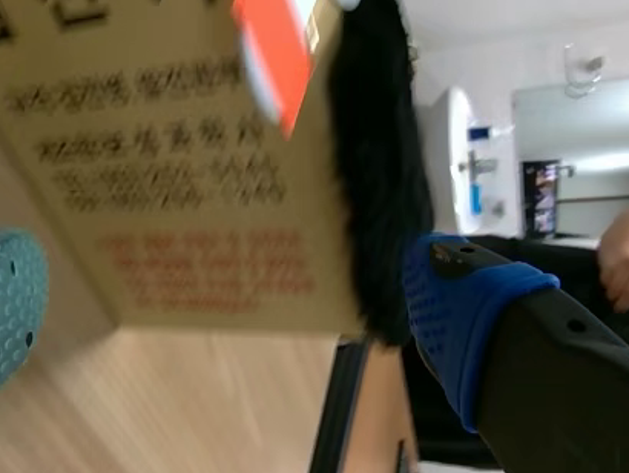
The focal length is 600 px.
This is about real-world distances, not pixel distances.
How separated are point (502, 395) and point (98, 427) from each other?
18.2 cm

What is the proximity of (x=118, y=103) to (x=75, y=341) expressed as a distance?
105mm

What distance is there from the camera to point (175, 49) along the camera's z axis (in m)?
0.14

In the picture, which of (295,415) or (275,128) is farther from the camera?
(295,415)

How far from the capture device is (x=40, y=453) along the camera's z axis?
0.20 metres

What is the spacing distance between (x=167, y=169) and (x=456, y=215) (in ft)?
6.69

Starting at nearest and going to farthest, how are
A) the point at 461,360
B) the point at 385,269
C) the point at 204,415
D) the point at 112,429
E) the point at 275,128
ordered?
the point at 461,360
the point at 275,128
the point at 385,269
the point at 112,429
the point at 204,415

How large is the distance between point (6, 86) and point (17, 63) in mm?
10

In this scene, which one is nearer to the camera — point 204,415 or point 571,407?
point 571,407

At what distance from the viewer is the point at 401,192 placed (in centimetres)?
17.1

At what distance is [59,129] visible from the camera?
16.7cm

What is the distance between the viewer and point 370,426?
2.028 feet

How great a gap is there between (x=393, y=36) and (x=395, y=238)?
0.06m

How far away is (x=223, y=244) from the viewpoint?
18.0 cm

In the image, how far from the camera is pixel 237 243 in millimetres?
178

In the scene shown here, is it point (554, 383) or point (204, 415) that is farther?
point (204, 415)

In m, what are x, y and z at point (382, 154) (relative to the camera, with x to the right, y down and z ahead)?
(0.017, -0.021, 0.156)

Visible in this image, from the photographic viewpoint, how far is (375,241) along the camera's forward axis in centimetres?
16.2

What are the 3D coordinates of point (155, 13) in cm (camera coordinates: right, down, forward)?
(-3.6, -5.1, 13.4)

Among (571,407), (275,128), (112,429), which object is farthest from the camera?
(112,429)

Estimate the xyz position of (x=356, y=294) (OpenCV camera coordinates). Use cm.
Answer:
(1.2, 1.7, 17.4)

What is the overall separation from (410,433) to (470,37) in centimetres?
193.6

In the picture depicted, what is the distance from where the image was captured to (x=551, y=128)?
8.959 ft
